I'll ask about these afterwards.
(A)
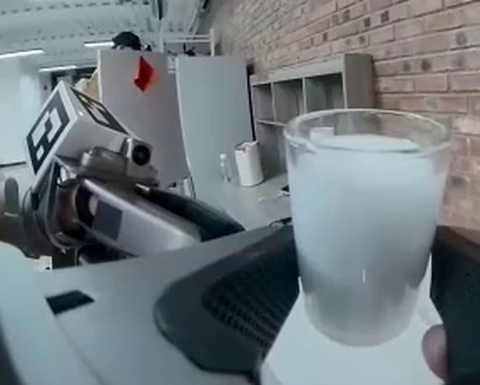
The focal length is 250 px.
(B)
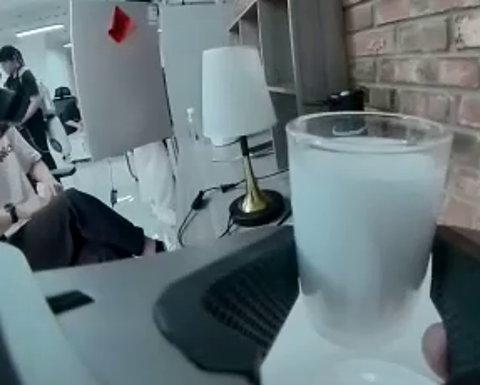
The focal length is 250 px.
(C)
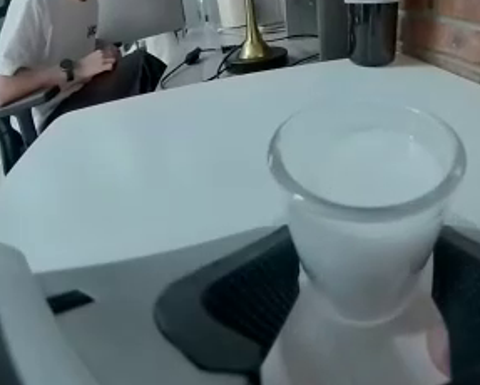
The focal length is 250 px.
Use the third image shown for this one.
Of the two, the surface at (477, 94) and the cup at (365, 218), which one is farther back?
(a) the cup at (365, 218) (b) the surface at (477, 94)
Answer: b
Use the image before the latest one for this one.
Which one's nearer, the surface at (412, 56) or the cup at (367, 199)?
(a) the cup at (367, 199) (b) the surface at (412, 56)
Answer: a
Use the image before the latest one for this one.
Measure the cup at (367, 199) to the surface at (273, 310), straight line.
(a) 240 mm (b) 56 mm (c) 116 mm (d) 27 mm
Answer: b
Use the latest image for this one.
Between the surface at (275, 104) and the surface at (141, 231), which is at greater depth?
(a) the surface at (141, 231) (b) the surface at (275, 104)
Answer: b
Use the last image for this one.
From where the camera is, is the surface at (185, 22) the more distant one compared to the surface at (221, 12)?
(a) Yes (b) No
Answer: a
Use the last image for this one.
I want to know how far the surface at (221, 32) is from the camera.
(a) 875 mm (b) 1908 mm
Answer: a
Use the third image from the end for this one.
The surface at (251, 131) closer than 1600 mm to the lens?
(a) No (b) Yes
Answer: a
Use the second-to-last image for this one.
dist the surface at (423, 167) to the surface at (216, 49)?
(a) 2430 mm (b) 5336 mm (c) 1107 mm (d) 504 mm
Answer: d
